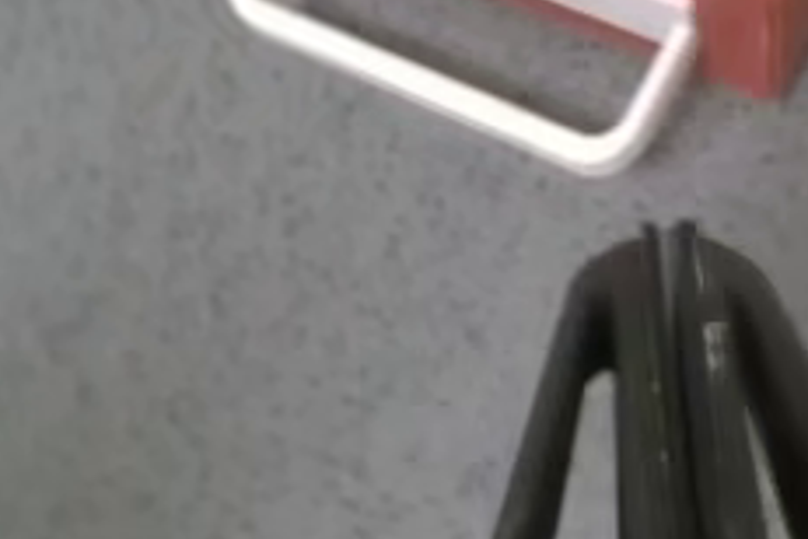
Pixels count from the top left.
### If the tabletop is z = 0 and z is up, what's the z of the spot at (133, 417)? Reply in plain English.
It's 0.0 cm up.

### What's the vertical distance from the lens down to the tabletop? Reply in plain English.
It's 34.6 cm up.

